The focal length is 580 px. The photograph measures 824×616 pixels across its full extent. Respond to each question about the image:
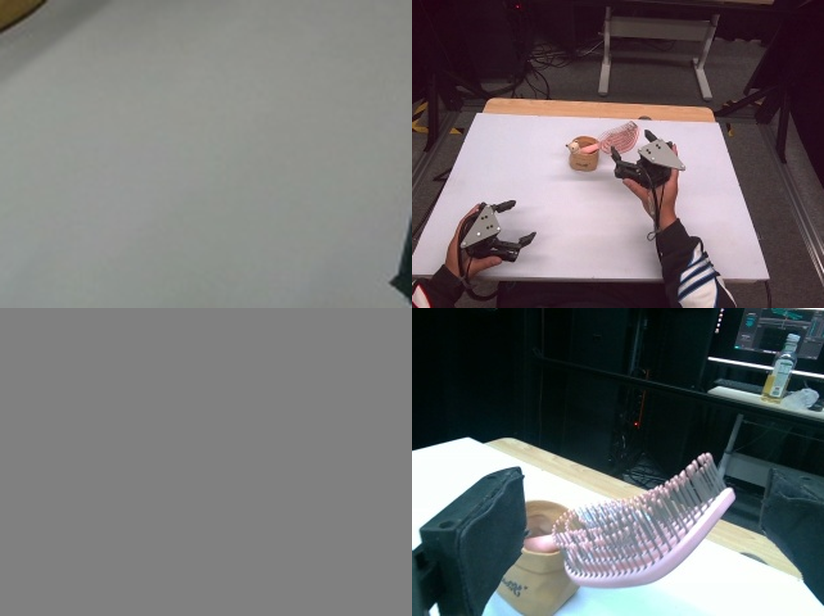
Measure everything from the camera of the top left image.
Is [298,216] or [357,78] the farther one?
[357,78]

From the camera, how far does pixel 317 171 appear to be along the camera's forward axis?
194 millimetres

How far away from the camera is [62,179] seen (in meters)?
0.197

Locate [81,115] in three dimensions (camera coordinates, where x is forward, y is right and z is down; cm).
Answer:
(22.4, -4.9, -1.5)

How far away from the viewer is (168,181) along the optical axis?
19.3 centimetres

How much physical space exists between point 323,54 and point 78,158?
108 mm

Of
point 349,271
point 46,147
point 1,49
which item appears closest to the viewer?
point 349,271

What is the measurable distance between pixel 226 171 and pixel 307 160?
26 mm

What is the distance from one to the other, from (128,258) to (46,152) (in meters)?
0.063

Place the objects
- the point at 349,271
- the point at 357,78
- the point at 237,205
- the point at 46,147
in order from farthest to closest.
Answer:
the point at 357,78
the point at 46,147
the point at 237,205
the point at 349,271

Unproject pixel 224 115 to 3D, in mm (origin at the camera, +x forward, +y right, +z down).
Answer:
(219, 6, -14)

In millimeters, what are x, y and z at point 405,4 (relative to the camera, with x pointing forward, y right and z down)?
(271, 83, -63)

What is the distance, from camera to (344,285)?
160mm

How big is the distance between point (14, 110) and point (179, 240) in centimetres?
10.1

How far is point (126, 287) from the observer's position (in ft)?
0.527

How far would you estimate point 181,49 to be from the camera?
0.841 feet

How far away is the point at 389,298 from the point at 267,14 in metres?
0.155

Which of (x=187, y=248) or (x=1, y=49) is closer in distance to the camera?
(x=187, y=248)

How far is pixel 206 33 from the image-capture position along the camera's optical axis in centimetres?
26.5

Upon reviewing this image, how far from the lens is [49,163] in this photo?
0.204m

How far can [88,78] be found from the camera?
244mm

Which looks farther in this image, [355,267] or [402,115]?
[402,115]

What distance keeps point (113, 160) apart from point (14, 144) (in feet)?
0.136
